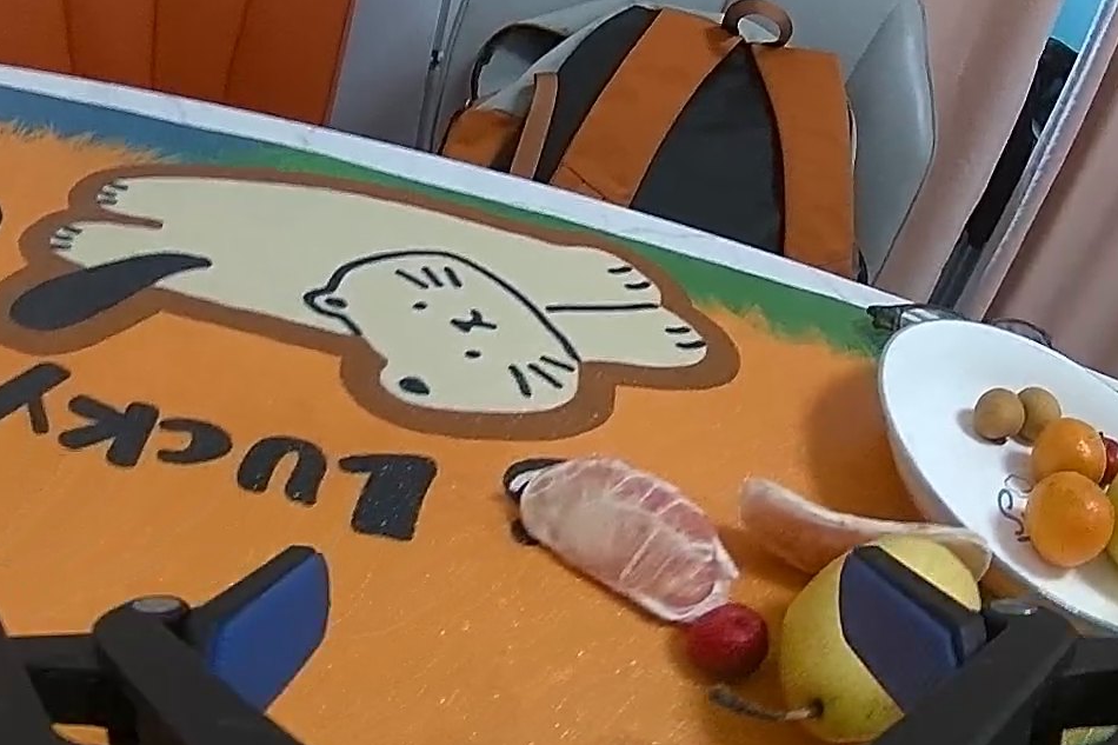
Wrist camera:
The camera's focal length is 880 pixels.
Were the photo reflected across its vertical midline, where would the small red fruit near (729, 639) end up, right or left?
=> Left
Should the camera pan left to bring the white plate near (932, 401) to the centre of the shot?
=> No
